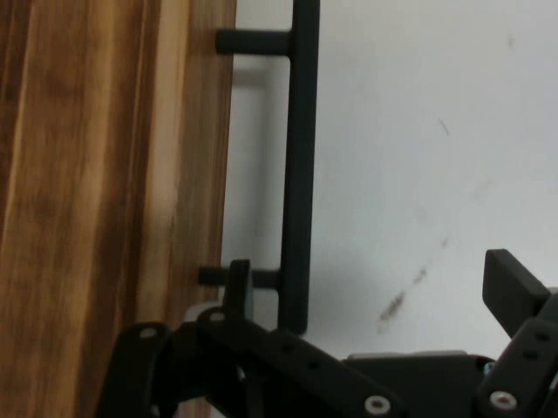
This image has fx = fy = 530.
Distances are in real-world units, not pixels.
I'd like to know the distance between the spot at column 394, row 53 and the spot at column 393, row 25. Tell me briefly. Answer: Just about 0.019 m.
I'd like to know the distance between the spot at column 502, row 178 and the spot at column 292, row 239. Tell me briefly. Answer: Just about 0.147 m.
I'd like to know the distance between the spot at column 247, row 372 and the spot at column 65, row 333. Tell me briefly. Answer: Just about 0.093 m.
How far does the spot at column 502, row 178 lie from the point of view of this shot? Tell me briefly. Answer: About 0.317 m.
